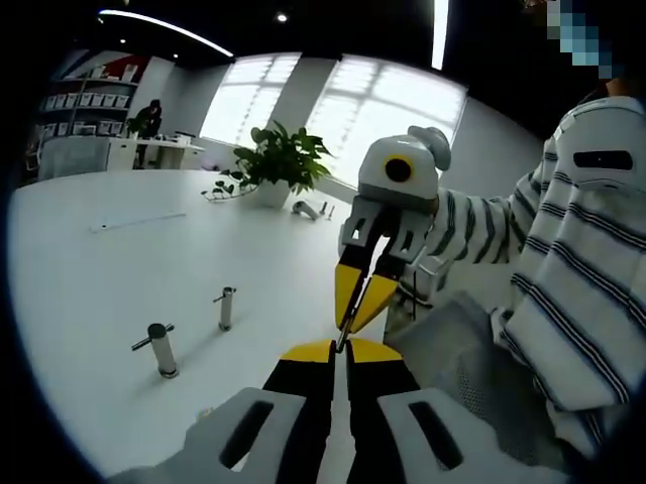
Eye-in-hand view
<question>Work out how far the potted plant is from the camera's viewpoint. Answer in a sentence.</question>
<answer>The distance between the camera and the potted plant comes out to 0.8 metres.</answer>
